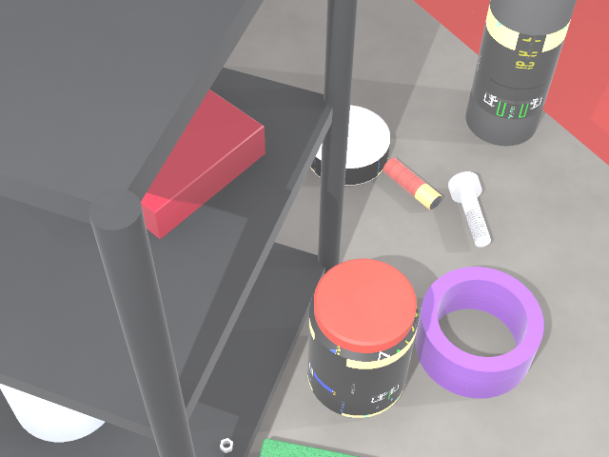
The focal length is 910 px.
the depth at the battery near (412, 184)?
approximately 898 mm
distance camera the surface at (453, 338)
approximately 813 mm
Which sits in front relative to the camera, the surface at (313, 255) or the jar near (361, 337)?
the jar near (361, 337)
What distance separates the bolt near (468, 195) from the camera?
approximately 882 mm
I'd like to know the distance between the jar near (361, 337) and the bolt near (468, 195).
approximately 265 mm
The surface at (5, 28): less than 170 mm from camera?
no
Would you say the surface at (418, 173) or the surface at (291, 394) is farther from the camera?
the surface at (418, 173)
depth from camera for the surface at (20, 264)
approximately 586 mm
